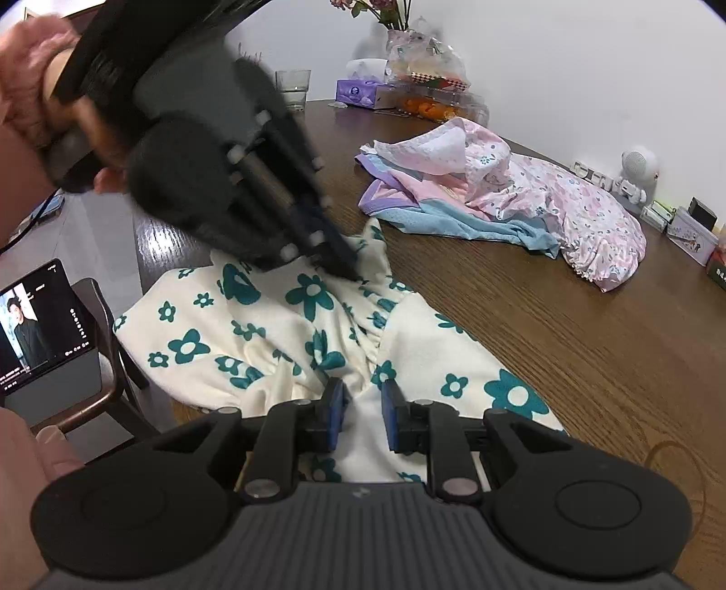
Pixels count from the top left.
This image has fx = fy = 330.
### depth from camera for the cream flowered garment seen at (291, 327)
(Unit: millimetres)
About 145 mm.

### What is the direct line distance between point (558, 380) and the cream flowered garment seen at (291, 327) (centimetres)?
I get 17.2 cm.

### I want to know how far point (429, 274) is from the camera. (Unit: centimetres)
26.4 cm from the camera.

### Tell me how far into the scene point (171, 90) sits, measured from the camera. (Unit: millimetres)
It's roughly 99 mm from the lens.

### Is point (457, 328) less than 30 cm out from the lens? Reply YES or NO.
YES

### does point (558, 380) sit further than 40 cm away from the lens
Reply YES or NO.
NO

